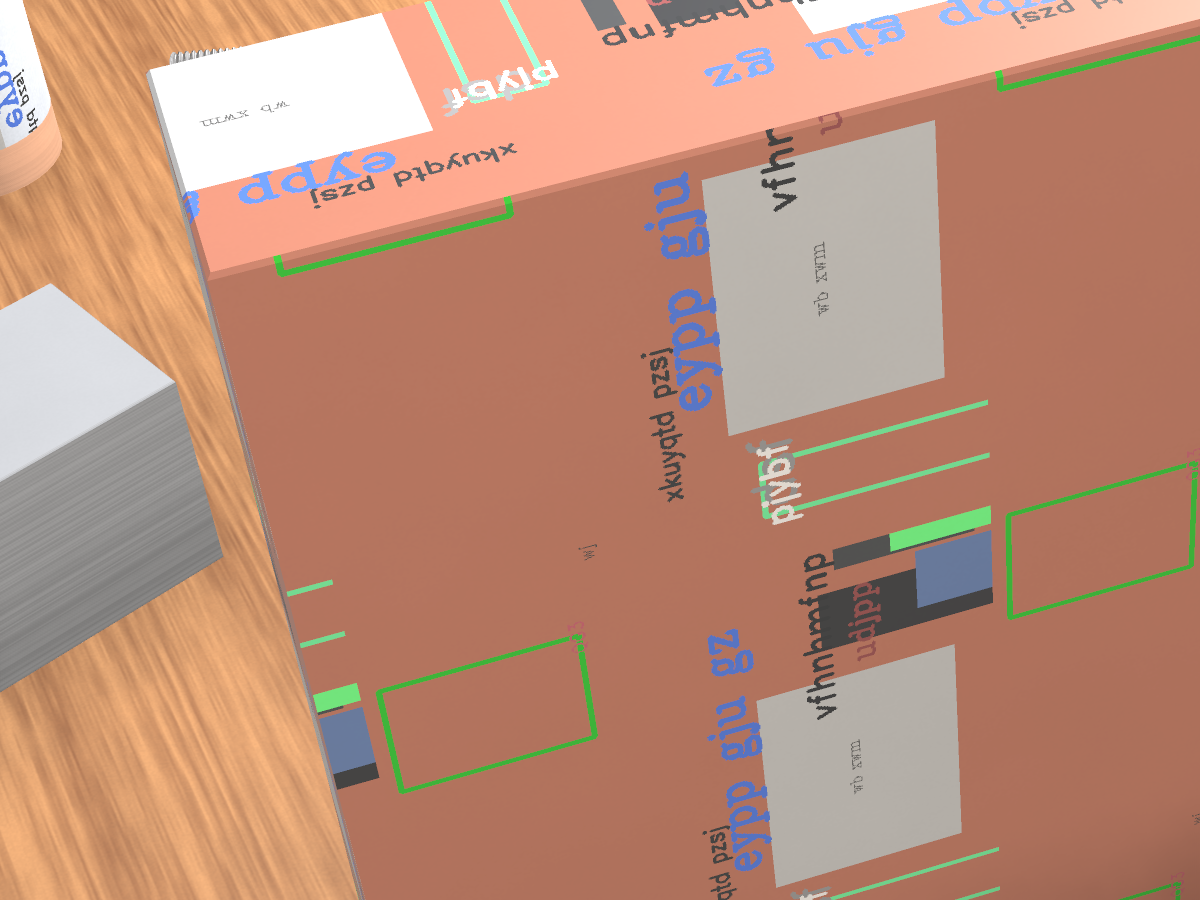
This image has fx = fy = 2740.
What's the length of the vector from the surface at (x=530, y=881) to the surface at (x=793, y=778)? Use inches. Approximately 2.0 in.
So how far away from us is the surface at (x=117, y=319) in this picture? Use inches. Approximately 29.8 in.
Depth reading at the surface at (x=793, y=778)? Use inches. Approximately 19.9 in.
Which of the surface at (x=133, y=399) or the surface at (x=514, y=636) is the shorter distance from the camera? The surface at (x=514, y=636).
